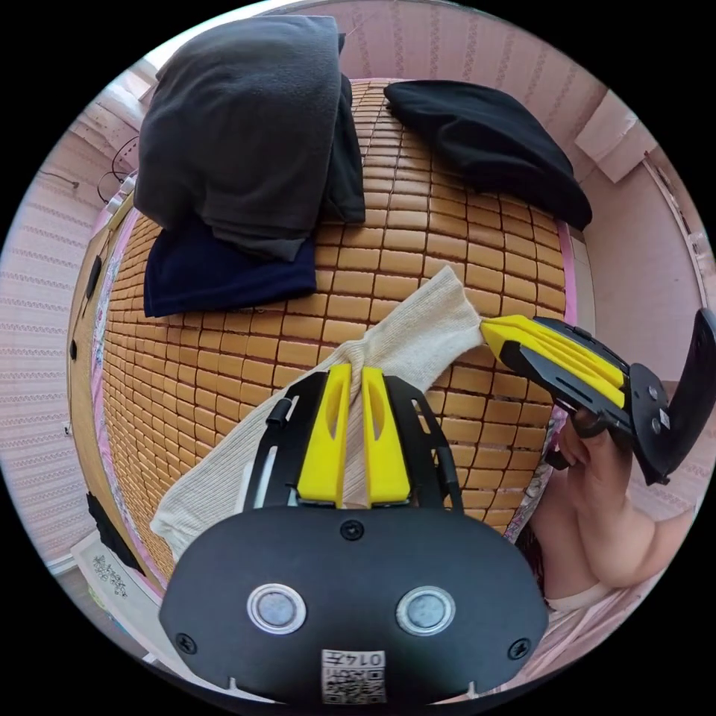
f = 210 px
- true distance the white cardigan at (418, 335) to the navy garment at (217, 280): 19 cm.
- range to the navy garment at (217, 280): 16 cm.
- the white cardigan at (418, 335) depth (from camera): 16 cm.
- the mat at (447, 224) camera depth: 16 cm.
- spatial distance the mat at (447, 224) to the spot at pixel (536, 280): 10 cm.
